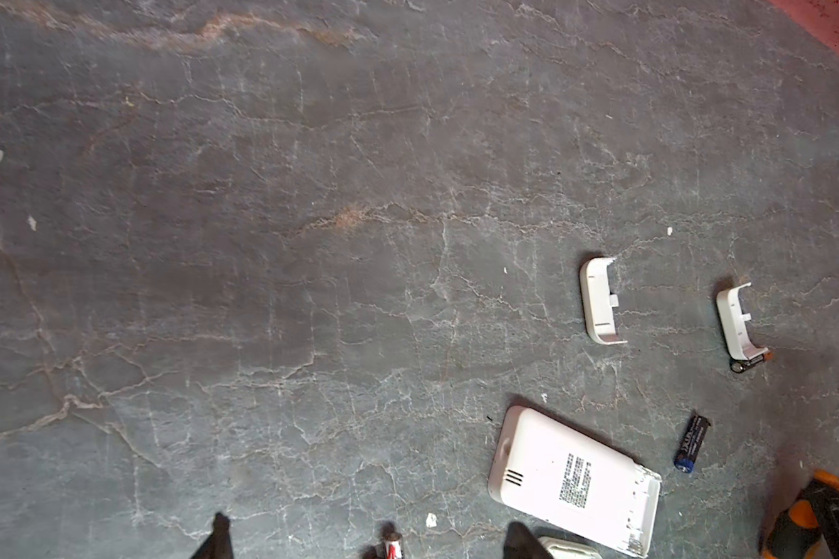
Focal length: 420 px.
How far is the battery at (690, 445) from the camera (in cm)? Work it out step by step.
Actual size ~ 4.3 cm
Endpoints: (680, 470), (702, 416)
Size in pixels = sqrt((702 - 680)**2 + (470 - 416)**2) = 58 px
Distance from the camera = focal length * actual size / size in pixels = 420 * 4.3 / 58 = 31.1 cm
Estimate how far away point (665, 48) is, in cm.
36.5
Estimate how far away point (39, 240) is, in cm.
18.1
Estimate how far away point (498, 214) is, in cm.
27.6
